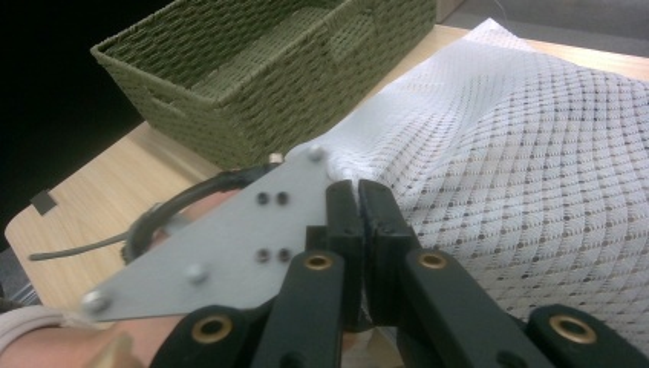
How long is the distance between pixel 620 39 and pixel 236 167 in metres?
1.792

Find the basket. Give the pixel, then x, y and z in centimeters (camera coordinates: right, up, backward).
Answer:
(253, 98), at (-6.2, 7.5, -29.2)

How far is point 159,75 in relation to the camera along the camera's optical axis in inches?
18.11

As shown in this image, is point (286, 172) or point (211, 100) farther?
point (211, 100)

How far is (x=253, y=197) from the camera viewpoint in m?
0.125

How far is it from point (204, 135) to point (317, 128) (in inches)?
4.82

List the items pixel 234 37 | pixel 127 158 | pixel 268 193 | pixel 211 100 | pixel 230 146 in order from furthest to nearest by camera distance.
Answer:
pixel 234 37
pixel 127 158
pixel 230 146
pixel 211 100
pixel 268 193

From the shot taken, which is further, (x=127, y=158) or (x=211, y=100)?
(x=127, y=158)

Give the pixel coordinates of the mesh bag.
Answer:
(519, 154)

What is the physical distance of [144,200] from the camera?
0.389m

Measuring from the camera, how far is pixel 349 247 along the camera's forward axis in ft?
0.260

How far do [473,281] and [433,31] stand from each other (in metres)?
0.508

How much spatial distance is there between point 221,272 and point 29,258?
0.393 meters

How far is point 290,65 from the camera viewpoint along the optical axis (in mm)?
311

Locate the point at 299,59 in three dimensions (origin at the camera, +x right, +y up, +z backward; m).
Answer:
(-0.023, 0.118, -0.315)

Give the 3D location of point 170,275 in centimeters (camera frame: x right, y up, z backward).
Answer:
(-4.9, -2.9, -10.6)

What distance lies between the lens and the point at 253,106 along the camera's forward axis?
29.6 centimetres

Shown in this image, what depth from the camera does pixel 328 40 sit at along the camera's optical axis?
33.6 cm

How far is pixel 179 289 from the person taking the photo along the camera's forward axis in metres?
0.104
